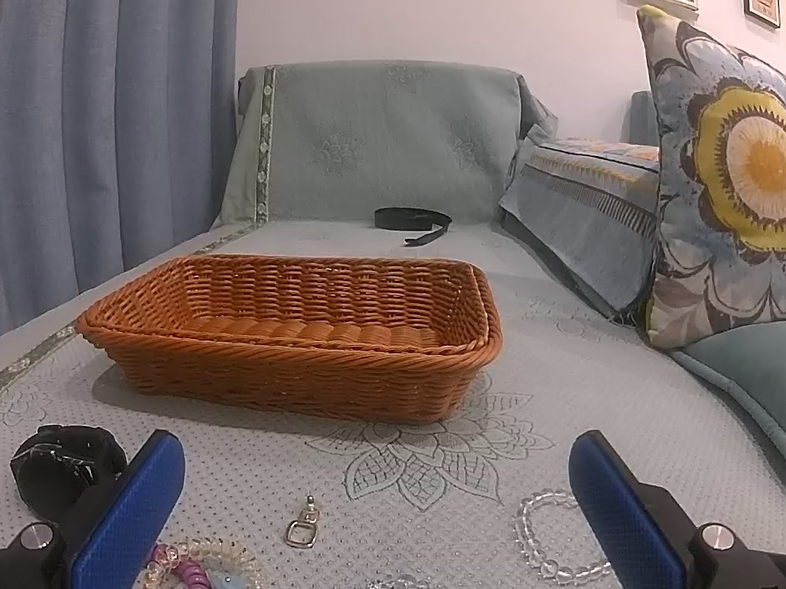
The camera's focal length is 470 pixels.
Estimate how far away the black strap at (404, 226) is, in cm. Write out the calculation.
Real span: about 17.5 cm
Edges: (376, 226), (448, 226)
Span in the image = 448 - 376 = 72 px
Distance from the camera = focal length * real span / span in the image = 470 * 17.5 / 72 = 114.2 cm
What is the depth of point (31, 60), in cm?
50.0
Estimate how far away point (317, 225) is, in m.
1.098
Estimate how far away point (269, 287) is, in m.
0.430
